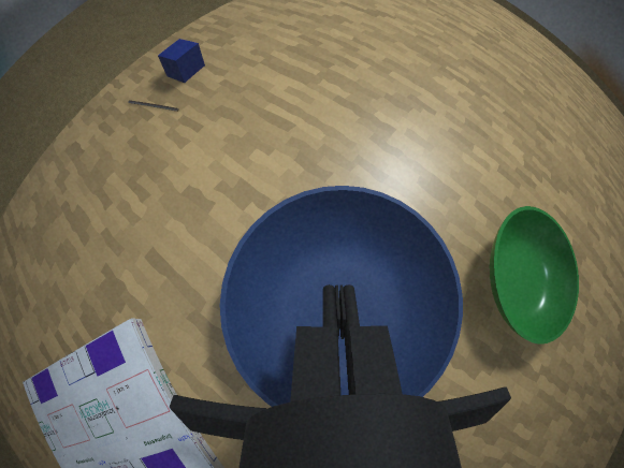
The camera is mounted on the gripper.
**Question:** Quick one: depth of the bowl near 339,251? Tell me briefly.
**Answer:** The camera is separated from the bowl near 339,251 by 18.2 cm.

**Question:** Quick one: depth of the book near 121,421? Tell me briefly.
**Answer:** The camera is separated from the book near 121,421 by 12.8 cm.

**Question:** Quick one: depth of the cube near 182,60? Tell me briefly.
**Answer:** The camera is separated from the cube near 182,60 by 20.8 cm.

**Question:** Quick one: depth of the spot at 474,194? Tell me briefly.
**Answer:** The camera is separated from the spot at 474,194 by 20.6 cm.

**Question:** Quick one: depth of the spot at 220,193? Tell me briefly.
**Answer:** The camera is separated from the spot at 220,193 by 19.5 cm.

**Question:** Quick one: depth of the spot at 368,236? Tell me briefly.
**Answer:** The camera is separated from the spot at 368,236 by 17.8 cm.

